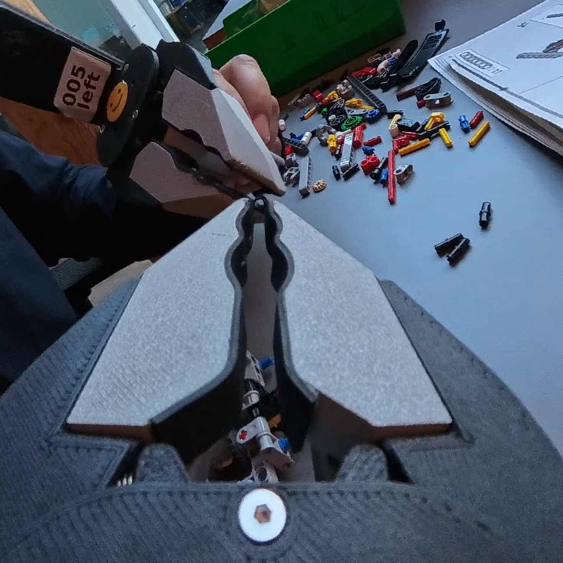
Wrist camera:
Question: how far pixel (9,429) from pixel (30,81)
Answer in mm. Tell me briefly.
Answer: ~210 mm

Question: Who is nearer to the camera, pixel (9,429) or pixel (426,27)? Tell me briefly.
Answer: Pixel (9,429), by the look of it.

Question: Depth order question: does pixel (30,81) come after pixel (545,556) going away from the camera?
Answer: Yes.

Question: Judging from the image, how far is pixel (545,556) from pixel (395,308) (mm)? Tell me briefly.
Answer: 46 mm

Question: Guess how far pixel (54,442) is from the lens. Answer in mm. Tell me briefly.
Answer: About 63 mm.

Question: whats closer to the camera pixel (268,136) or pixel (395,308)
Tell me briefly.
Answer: pixel (395,308)

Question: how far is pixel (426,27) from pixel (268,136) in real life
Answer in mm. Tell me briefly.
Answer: 350 mm

